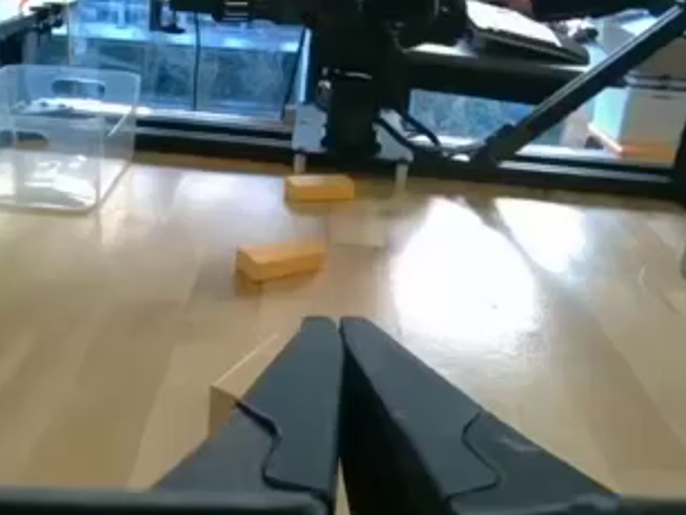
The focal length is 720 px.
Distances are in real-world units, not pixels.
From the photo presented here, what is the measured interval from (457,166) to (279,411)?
73.3cm

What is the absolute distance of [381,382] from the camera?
3.24 inches

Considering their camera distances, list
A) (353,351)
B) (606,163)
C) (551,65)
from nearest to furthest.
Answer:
1. (353,351)
2. (606,163)
3. (551,65)

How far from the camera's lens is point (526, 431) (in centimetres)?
40.2

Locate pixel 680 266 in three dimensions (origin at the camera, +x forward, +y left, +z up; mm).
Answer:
(643, -285, -7)

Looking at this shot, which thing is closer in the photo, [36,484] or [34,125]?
[36,484]

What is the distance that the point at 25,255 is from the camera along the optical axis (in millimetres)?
509

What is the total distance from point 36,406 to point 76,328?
7.8cm

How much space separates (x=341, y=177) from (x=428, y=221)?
103 mm

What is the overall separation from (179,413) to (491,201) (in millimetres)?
456

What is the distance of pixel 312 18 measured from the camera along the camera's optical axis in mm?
566

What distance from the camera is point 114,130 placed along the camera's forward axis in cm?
62.9

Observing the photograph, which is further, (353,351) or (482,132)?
(482,132)

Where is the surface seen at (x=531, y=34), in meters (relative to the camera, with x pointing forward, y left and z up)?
(1.155, -0.295, 0.353)

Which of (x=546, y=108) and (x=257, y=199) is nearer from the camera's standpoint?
(x=257, y=199)

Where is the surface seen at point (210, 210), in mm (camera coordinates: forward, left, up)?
(634, 119, 42)

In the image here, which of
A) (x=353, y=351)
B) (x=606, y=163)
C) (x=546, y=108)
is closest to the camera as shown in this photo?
(x=353, y=351)

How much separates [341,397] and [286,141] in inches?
28.33

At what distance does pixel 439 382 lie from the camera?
0.271ft

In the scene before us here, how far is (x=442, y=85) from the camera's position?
45.19 inches

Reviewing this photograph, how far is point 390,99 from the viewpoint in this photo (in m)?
0.84

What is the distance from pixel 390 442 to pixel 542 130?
0.74 metres

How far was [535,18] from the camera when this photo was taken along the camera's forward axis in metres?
1.28
